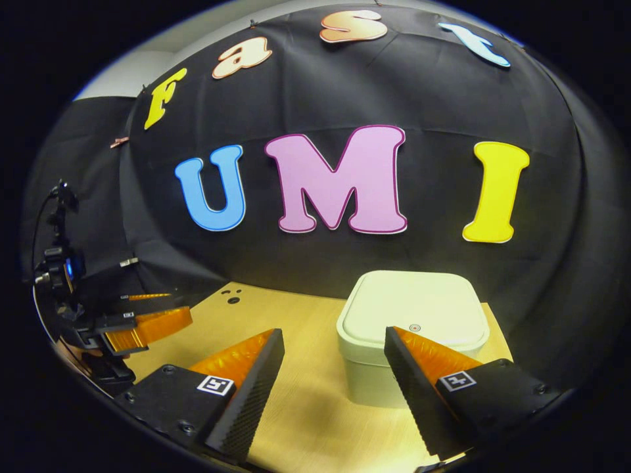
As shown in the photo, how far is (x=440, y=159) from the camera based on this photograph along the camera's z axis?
38.9 centimetres

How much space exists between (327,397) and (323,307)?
0.374m

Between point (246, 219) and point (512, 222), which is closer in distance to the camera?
point (512, 222)

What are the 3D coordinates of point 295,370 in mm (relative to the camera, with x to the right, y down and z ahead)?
(-55, 363, 413)

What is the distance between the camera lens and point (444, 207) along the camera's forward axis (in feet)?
1.440

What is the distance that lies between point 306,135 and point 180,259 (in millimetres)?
785

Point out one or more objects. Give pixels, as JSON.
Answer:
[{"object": "pale square garbage bin", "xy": [412, 328]}]

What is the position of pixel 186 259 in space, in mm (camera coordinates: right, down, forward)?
(-580, 111, 820)

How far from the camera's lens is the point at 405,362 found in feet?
0.297

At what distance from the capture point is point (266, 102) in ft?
1.472

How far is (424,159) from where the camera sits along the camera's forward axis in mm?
403

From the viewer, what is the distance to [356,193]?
49.1 cm

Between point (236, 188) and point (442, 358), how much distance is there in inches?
24.60

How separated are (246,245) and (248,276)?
17.4 cm

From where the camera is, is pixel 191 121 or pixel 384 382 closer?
pixel 384 382

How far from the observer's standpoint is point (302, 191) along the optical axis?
1.748 ft

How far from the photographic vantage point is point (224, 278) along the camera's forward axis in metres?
0.842

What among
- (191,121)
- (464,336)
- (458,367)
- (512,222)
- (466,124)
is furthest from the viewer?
(191,121)
